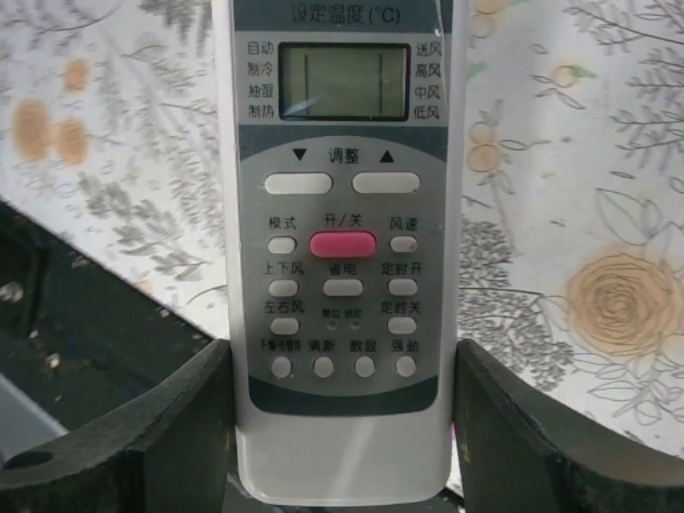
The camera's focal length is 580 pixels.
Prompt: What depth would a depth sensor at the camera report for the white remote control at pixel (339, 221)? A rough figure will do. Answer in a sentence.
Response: From the lens, the white remote control at pixel (339, 221) is about 5in away.

